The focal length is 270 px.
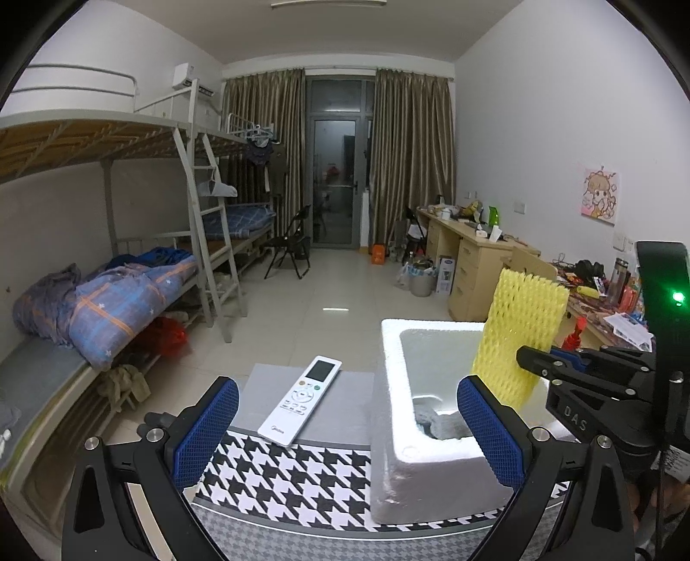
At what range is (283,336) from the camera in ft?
6.09

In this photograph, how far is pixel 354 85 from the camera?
9.441 ft

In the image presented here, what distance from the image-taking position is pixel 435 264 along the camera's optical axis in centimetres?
256.8

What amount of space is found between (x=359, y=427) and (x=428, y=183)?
367.0 centimetres

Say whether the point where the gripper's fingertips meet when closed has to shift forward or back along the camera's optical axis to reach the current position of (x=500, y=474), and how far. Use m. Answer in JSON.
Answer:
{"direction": "back", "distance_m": 0.065}

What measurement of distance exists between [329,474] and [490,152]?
3018 mm

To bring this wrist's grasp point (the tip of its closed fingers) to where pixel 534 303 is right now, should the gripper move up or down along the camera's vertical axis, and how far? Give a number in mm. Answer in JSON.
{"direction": "up", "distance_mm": 33}

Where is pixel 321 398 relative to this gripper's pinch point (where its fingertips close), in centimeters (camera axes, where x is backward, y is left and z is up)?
(-26.1, 3.9, -11.6)

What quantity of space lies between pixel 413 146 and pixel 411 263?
1828 mm

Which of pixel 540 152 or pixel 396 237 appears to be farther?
pixel 396 237

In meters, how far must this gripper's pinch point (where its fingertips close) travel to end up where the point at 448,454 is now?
0.09

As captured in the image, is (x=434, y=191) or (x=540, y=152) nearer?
(x=540, y=152)

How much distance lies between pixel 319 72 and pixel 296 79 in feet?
1.14

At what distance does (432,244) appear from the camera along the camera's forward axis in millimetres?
2693

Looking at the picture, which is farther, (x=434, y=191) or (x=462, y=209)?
(x=434, y=191)

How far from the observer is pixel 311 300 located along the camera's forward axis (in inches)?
94.35

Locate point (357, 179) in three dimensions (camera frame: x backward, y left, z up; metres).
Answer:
(-3.495, -0.145, 1.720)

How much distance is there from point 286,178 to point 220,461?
11.899 feet

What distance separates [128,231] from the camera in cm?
176.1

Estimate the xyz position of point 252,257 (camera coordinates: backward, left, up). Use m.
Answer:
(-3.002, 1.132, 0.516)

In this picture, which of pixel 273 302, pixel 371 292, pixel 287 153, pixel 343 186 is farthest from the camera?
pixel 343 186

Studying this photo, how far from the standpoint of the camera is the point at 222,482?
242 mm

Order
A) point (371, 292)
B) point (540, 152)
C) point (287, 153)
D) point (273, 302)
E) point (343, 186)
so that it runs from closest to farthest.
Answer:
point (540, 152) → point (273, 302) → point (371, 292) → point (287, 153) → point (343, 186)

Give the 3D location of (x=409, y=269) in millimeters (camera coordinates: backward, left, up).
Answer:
(-2498, -599, 296)

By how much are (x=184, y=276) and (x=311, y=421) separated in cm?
149.0

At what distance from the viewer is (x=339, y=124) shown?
3176 millimetres

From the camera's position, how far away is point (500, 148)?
1975mm
